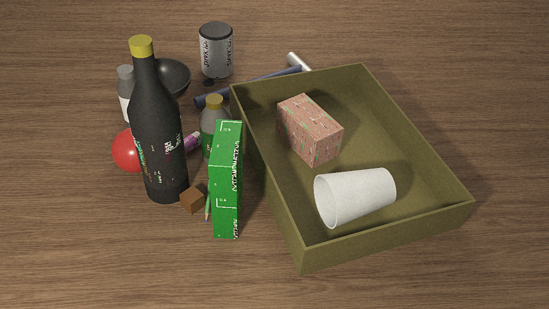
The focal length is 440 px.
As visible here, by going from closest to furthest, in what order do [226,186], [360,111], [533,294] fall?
1. [226,186]
2. [533,294]
3. [360,111]

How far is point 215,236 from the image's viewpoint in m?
0.726

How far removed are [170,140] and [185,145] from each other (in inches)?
6.56

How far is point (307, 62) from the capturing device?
3.571ft

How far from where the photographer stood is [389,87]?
3.392 ft

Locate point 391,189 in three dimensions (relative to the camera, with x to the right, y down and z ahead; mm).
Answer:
(191, 58, 727)

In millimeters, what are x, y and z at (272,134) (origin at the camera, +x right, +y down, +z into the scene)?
(-3, -40, 901)

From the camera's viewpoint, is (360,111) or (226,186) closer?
(226,186)

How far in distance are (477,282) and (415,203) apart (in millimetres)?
164

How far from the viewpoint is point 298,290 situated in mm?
673

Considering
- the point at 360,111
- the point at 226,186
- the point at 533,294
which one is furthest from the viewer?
the point at 360,111

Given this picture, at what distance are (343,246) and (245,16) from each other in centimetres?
78.4

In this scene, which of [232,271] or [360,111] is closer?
[232,271]

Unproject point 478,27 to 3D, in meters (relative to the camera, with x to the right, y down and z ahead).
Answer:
(0.574, -0.355, 1.248)

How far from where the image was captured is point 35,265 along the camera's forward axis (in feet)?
2.225

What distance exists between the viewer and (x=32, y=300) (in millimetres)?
640

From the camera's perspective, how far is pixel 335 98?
99.2cm

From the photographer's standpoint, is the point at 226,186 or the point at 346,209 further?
the point at 346,209

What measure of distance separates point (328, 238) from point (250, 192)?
6.40 inches

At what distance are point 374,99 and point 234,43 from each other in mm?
401

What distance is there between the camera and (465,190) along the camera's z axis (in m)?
0.728

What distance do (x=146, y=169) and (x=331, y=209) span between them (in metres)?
0.316

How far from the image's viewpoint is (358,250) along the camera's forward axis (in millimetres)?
695
